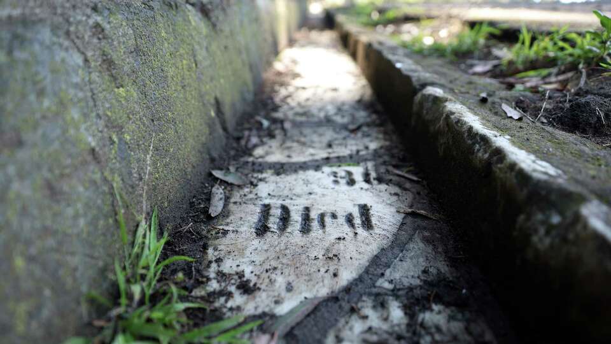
> Distance of the brown leaf fragment at [419, 213] relative to the dry fallen leaf at [294, 316], in cm? Digits only.
15.8
> Length of the straight line joining the surface at [325, 295] and the surface at [62, 237], in cm? Digits only.
16.8
> What is the depth value of the brown leaf fragment at [419, 213], in cm? Digits only.
43.9
> From where the camera stands, is the surface at [62, 237] or the dry fallen leaf at [294, 316] closer?
surface at [62, 237]
> camera to the surface at [582, 108] distance pls
In cm, please. Digits only.
43.4
> Can you tell how far the surface at [325, 295] is from the camera, in cm? Digits only.
35.1
